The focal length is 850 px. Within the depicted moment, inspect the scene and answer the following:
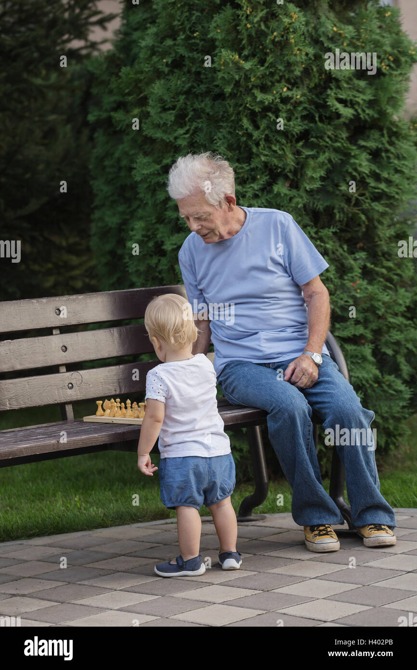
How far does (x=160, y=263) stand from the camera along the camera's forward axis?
5305 mm

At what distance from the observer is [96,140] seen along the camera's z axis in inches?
286

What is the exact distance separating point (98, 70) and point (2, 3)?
8.48ft

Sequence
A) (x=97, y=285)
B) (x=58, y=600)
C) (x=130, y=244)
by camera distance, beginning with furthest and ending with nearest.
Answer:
(x=97, y=285), (x=130, y=244), (x=58, y=600)

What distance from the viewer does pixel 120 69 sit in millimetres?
6590

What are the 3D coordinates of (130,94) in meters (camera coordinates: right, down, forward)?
(-0.54, -1.65, 5.83)

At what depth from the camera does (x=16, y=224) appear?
8383 millimetres

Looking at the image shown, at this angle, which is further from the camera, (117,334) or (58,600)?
(117,334)

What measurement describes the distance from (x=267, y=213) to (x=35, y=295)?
5.34 metres

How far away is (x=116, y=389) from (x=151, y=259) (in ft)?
5.40

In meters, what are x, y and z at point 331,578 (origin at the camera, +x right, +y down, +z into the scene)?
(0.45, 0.89, 3.09)

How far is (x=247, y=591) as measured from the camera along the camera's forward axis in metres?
2.98

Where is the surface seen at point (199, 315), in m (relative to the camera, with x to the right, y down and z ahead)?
(-0.04, -0.09, 3.98)

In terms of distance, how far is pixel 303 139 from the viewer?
16.2 ft

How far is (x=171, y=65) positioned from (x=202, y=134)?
0.52m

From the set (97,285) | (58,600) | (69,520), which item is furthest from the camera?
(97,285)

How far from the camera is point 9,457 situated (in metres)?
2.96

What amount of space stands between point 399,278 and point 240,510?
5.91ft

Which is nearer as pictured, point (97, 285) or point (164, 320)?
point (164, 320)

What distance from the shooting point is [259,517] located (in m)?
4.24

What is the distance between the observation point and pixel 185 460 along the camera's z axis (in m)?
3.19
